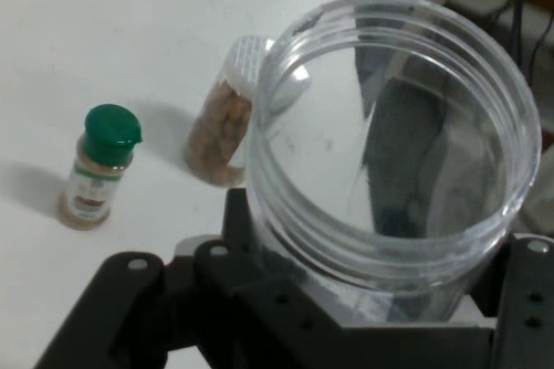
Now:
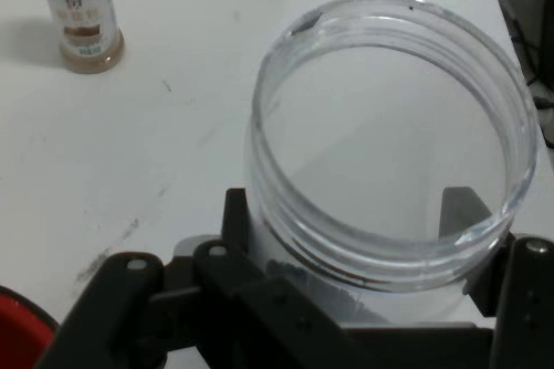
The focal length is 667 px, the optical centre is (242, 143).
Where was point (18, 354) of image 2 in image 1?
out of view
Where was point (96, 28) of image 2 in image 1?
[101, 202]
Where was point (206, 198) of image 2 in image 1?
hidden
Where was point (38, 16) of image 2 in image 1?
[42, 166]
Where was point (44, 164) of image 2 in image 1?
[28, 300]
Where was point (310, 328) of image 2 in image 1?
on the gripper
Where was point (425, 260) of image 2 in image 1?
moved
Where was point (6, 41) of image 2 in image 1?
[12, 182]
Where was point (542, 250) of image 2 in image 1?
on the gripper
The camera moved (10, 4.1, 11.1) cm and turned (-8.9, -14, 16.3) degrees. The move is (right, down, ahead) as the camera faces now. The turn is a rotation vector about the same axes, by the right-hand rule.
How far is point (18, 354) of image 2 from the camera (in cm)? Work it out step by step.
In image 1: out of view, so can't triangulate
Estimated depth: about 26.1 cm
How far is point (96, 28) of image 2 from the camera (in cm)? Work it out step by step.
In image 1: (101, 202)
Lens distortion: small
Corrected for the turn = (101, 202) rotated by (8.9, 14, -16.3) degrees = (272, 112)
Shift in x = 272 - 96 = 176 px
Pixels from centre = 272 - 242 = 30 px
Depth = (focal length * move right - pixels from centre * move ahead) / shift = (667 * 10 - 30 * 11.1) / 176 = (6670 - 333) / 176 = 6337 / 176 = 36.0 cm
